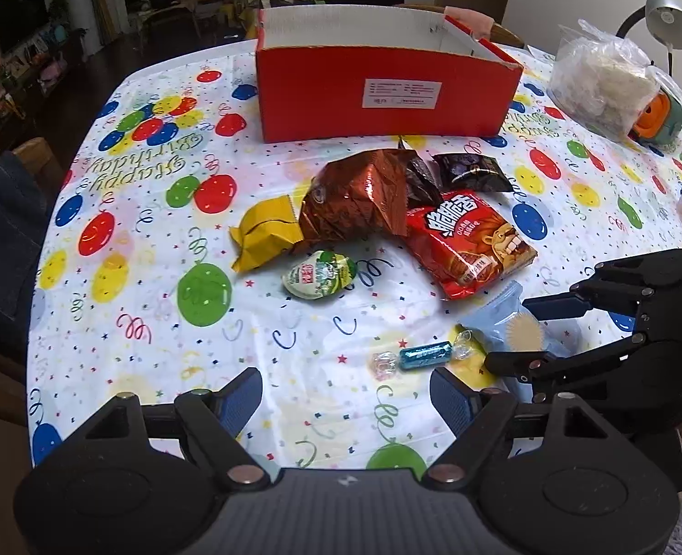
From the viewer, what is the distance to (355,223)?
8.84 inches

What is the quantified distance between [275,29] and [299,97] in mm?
211

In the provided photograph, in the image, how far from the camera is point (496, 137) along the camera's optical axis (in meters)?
0.37

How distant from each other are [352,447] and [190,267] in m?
0.18

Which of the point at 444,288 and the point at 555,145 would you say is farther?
the point at 555,145

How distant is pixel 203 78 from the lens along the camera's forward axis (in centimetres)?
43.9

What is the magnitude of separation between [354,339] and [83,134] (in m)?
2.43

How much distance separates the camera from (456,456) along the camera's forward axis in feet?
0.21

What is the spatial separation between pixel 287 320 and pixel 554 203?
304 millimetres

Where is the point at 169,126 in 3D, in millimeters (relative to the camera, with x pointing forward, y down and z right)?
(361, -191, -214)

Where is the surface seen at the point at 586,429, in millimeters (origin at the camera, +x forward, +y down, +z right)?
(67, 40, 66)

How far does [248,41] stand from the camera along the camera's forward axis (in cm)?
54.1

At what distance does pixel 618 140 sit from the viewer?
439 mm

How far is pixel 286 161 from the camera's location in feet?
1.05

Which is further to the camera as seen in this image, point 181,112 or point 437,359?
point 181,112

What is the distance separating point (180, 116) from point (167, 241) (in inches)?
8.73

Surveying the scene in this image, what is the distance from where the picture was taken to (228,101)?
1.278 ft

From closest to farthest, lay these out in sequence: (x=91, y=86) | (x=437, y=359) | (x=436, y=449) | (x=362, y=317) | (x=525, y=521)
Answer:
(x=525, y=521), (x=436, y=449), (x=437, y=359), (x=362, y=317), (x=91, y=86)

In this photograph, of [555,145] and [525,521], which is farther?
[555,145]

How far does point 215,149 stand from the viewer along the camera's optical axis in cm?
33.1

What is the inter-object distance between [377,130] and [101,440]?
361 millimetres

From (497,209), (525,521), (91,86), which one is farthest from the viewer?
(91,86)

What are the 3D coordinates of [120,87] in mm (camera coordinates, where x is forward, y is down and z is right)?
(450, -346, -397)
